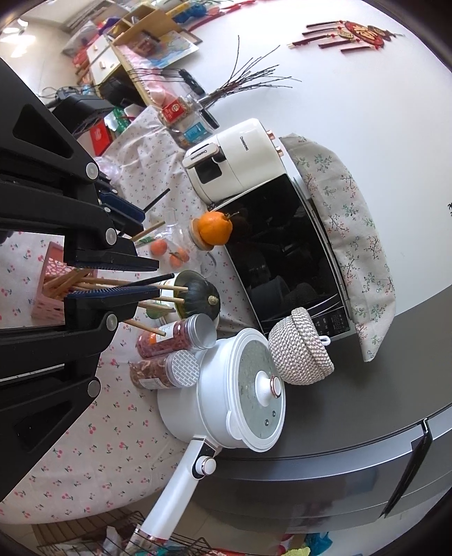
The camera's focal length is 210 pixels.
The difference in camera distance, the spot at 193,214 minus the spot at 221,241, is 0.178 meters.
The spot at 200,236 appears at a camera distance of 0.471 meters.
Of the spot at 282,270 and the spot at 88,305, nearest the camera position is the spot at 88,305.
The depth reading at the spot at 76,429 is 0.213 meters.
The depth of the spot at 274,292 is 0.553 meters.
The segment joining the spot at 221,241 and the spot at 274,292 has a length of 0.210 meters.
